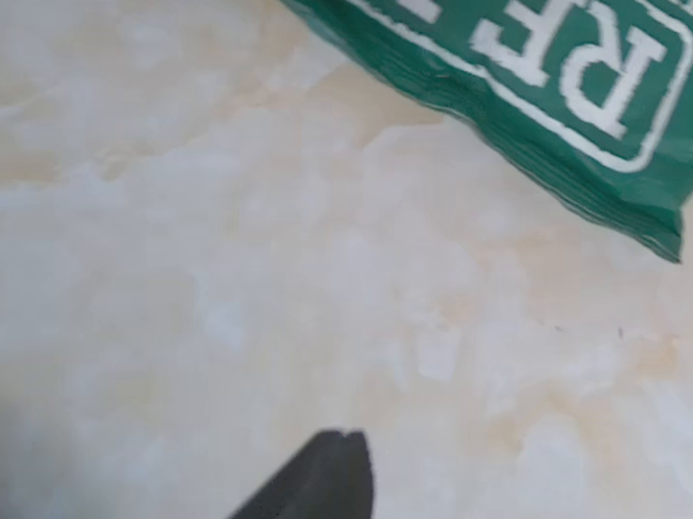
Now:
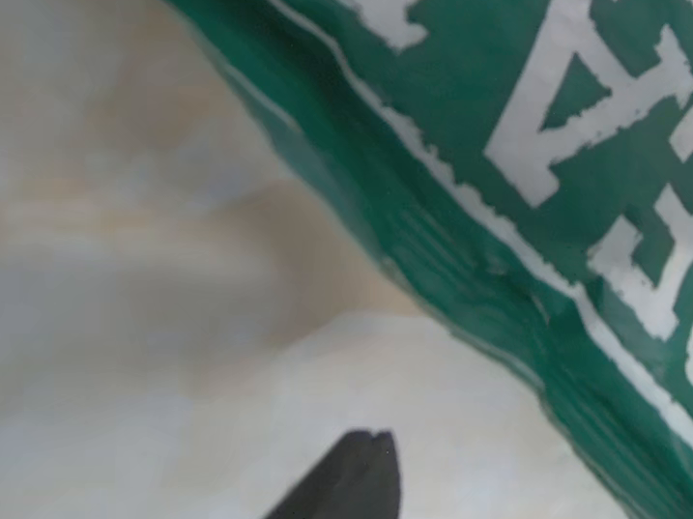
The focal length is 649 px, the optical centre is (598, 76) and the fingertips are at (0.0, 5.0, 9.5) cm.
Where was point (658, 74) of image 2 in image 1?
out of view
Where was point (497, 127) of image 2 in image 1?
out of view
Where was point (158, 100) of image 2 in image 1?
[277, 39]
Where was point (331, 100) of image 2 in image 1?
[329, 2]
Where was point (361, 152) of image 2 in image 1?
[350, 23]
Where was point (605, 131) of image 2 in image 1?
out of view
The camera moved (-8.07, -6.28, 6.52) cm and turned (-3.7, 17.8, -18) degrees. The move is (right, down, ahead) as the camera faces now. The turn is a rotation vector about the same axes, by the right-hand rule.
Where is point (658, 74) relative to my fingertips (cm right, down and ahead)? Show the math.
In image 1: out of view, so can't triangulate
Depth by eye ≈ 11.5 cm
Right of the camera = (x - centre x) · depth / focal length = (658 - 598) · 11.5 / 649 = 1.1 cm
Down from the camera = (y - centre y) · depth / focal length = (74 - 76) · 11.5 / 649 = 0.0 cm
From the fingertips = (right, down, depth) - fingertips = (1.1, 0.0, 11.5) - (0.0, 5.0, 9.5) = (1.1, -5.0, 2.0) cm
Between the fingers? no
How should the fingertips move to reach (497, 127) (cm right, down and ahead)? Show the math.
In image 1: out of view, so can't triangulate
Depth by eye ≈ 10.3 cm
Right of the camera = (x - centre x) · depth / focal length = (497 - 598) · 10.3 / 649 = -1.6 cm
Down from the camera = (y - centre y) · depth / focal length = (127 - 76) · 10.3 / 649 = 0.8 cm
From the fingertips = (right, down, depth) - fingertips = (-1.6, 0.8, 10.3) - (0.0, 5.0, 9.5) = (-1.6, -4.2, 0.8) cm
Between the fingers? no
